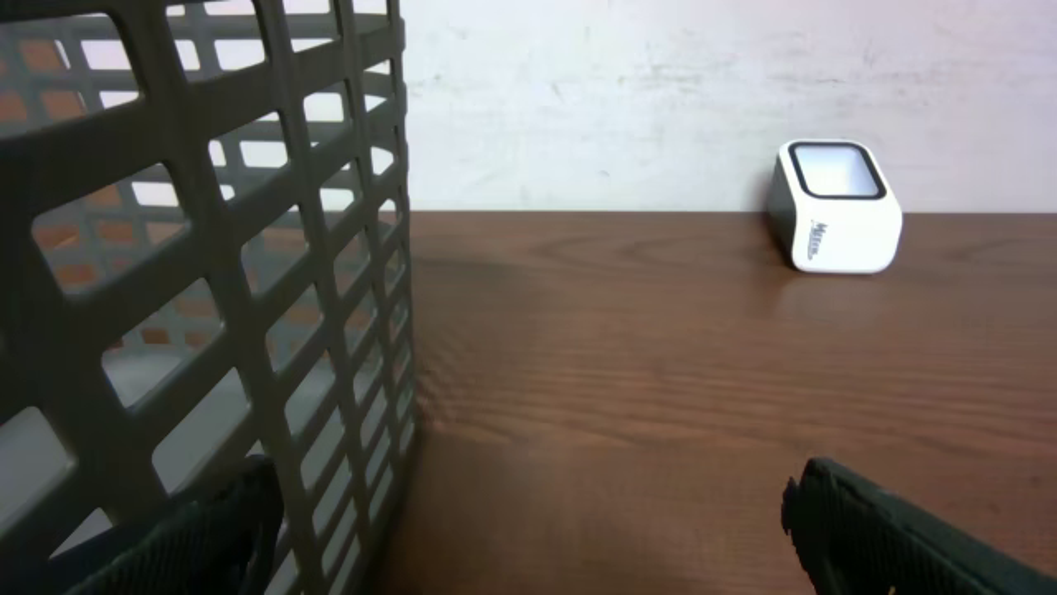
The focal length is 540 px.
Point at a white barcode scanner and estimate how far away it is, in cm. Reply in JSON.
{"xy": [834, 212], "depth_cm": 44.9}
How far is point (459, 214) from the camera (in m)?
0.600
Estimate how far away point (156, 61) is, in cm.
8.9
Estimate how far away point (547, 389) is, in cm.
35.1
